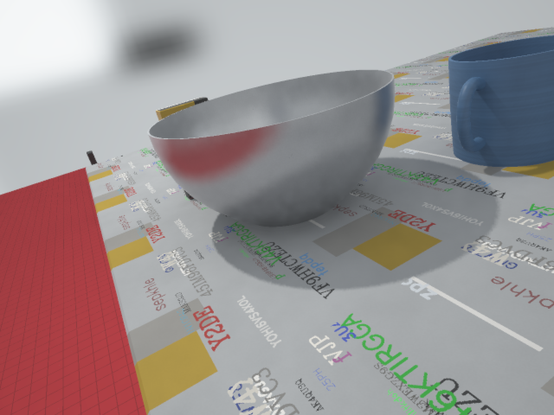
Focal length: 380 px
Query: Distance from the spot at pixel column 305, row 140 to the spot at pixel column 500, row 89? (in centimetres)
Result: 17.7
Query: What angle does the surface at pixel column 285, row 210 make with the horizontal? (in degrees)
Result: 50
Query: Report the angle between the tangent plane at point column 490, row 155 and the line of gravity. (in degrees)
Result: 3
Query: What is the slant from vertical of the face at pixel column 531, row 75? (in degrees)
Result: 0
